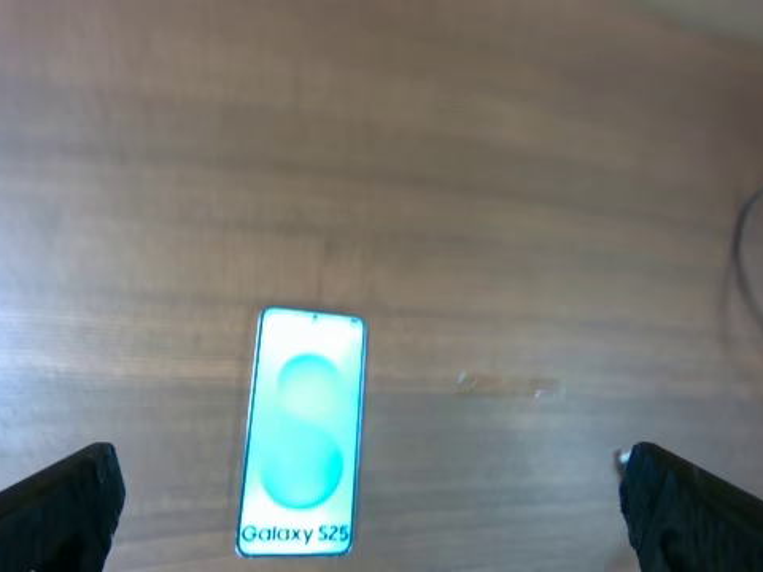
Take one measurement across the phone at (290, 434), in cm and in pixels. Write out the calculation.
Real size ≈ 7.2 cm
Endpoints: (246, 430), (360, 441)
Size in the image = √((360 − 246)² + (441 − 430)²) = 115 px
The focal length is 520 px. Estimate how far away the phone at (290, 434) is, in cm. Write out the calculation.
Depth = focal length × real size / size in the image = 520 × 7.2 / 115 = 32.6 cm
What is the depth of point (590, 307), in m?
0.419
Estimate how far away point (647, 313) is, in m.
0.437
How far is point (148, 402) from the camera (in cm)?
30.0
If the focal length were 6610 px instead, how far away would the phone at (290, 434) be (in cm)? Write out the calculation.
Depth = focal length × real size / size in the image = 6610 × 7.2 / 115 = 413.8 cm
